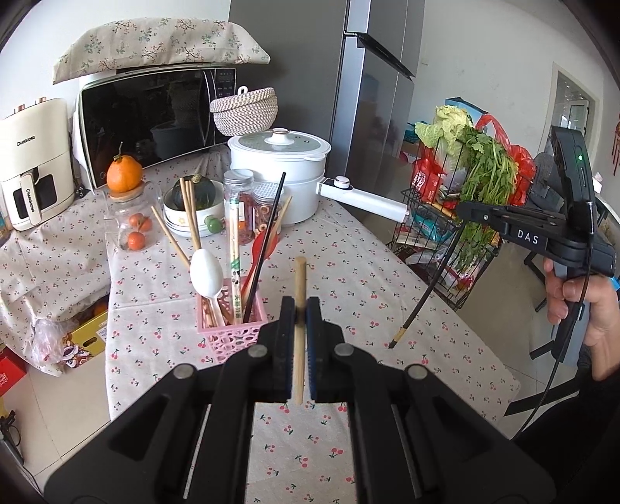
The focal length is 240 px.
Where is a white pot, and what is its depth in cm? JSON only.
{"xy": [270, 152], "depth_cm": 43.2}
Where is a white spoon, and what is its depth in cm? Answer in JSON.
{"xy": [205, 270], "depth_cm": 22.2}
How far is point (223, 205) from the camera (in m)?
0.469
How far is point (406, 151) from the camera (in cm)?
233.8
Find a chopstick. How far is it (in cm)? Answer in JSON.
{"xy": [259, 263], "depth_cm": 26.7}
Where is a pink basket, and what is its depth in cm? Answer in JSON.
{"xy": [227, 340], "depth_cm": 25.0}
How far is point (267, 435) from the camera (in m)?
0.214
